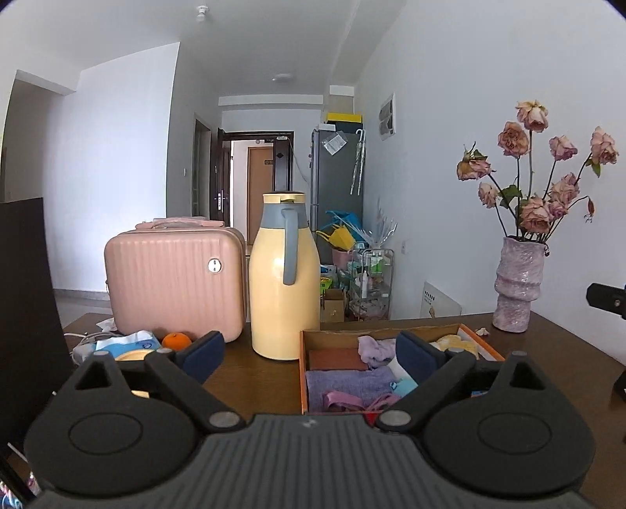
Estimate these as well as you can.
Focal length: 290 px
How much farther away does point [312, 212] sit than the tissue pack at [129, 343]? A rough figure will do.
approximately 276 cm
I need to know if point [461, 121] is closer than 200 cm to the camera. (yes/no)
yes
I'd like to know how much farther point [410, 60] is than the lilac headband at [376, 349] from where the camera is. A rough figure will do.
approximately 112 cm
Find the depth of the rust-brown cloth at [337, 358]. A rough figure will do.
approximately 49 cm
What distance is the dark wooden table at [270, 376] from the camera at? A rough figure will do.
approximately 48 cm
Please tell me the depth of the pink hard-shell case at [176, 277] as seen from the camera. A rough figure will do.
approximately 52 cm
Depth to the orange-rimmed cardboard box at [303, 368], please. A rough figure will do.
approximately 39 cm
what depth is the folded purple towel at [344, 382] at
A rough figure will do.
approximately 41 cm
